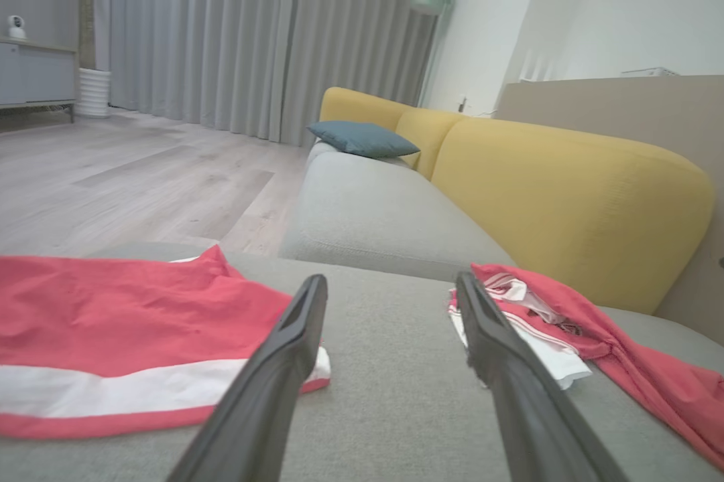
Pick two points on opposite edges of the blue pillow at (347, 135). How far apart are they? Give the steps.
Real span ≈ 64.2 cm
Edges: (307, 127), (419, 150)
Span in the image = √((419 - 307)² + (150 - 127)²) = 114 px
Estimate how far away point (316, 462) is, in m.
0.218
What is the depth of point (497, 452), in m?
0.250
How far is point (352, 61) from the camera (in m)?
3.359
